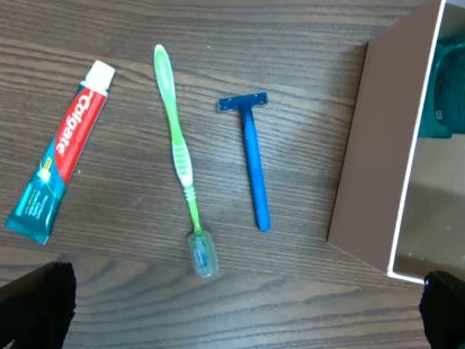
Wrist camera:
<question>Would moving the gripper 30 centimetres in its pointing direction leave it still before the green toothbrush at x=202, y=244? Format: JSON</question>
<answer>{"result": false}</answer>
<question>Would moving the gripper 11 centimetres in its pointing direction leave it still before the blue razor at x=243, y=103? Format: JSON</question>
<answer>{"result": true}</answer>
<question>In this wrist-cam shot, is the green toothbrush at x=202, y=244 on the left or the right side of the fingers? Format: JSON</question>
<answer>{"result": "left"}</answer>
